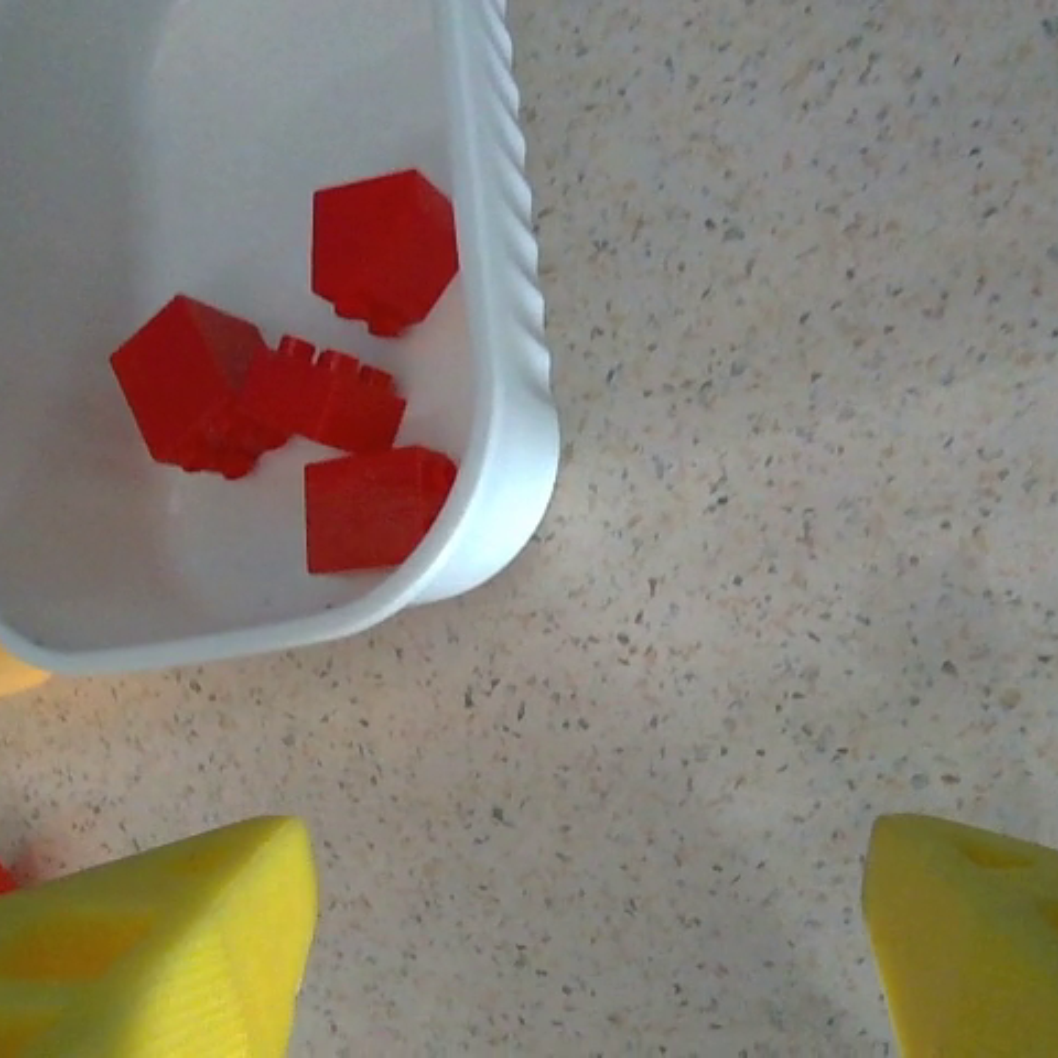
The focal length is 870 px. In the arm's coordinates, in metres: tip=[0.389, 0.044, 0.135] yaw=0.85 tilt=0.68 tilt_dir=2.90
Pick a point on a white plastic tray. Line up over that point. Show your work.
White plastic tray: at (133, 159)
Spot straight below the gripper: (768, 745)
Error right in the image ≈ -0.202 m
Error up in the image ≈ 0.190 m
Image right, in the arm's axes = (cos(yaw), sin(yaw)) = (cos(0.85), sin(0.85)) = (0.660, 0.751)
Image up, in the arm's axes = (-sin(yaw), cos(yaw)) = (-0.751, 0.660)
Move = error right * image right + error up * image up = -0.202 * (0.660, 0.751) + 0.190 * (-0.751, 0.660) = (-0.276, -0.026) m
New position = tip + move = (0.389, 0.044) + (-0.276, -0.026) = (0.113, 0.018) m
Distance to move = sqrt((-0.276)^2 + (-0.026)^2) = 0.277 m
Lined up already (within 0.02 m)? 0.277 >= 0.02, so no
